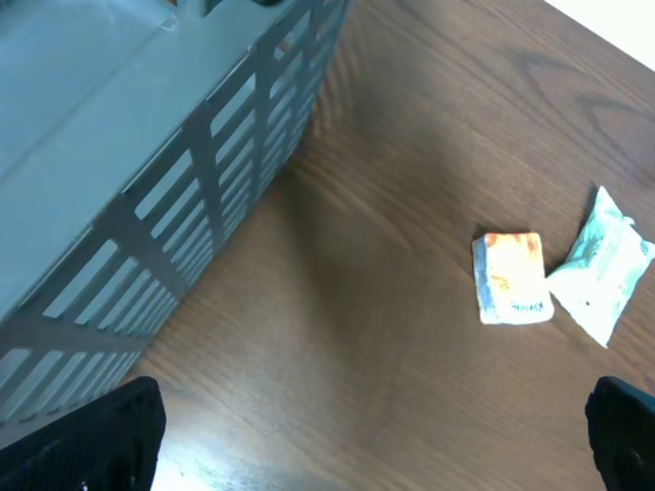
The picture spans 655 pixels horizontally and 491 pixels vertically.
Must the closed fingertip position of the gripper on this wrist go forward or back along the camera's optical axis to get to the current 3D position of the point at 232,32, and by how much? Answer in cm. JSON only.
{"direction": "forward", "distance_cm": 4.6}

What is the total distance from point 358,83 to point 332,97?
0.031 m

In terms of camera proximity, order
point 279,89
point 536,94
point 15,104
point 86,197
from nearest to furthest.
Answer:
1. point 86,197
2. point 279,89
3. point 15,104
4. point 536,94

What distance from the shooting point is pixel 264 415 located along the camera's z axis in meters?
0.327

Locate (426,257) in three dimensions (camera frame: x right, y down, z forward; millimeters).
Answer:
(86, 10, 376)

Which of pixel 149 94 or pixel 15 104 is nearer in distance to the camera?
pixel 149 94

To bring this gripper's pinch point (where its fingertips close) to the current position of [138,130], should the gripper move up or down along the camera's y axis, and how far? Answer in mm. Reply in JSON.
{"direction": "up", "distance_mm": 66}

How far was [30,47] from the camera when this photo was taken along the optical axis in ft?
1.190

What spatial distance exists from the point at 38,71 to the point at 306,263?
0.822 feet

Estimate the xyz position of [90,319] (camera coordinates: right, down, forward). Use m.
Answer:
(-0.090, 0.028, 0.178)

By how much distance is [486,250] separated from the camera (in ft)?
1.170

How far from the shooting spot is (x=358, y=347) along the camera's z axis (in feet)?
1.144

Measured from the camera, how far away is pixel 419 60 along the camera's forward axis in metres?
0.433

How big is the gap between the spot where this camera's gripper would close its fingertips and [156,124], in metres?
0.095

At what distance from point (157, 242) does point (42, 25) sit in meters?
0.295

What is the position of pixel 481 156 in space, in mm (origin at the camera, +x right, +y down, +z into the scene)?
(147, -86, 411)

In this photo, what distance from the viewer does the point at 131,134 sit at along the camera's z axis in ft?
0.418

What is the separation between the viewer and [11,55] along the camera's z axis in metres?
0.359

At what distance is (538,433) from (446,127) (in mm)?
283

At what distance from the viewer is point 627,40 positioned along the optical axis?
0.468 m

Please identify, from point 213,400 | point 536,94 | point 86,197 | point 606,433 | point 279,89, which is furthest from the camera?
point 536,94

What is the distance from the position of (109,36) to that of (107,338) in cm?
27.2

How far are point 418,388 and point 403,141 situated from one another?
0.218m

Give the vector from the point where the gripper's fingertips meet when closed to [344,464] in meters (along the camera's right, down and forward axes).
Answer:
(0.004, 0.127, 0.229)

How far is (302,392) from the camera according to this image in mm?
334

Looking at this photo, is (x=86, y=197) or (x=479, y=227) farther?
(x=479, y=227)

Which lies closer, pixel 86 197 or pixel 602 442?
pixel 602 442
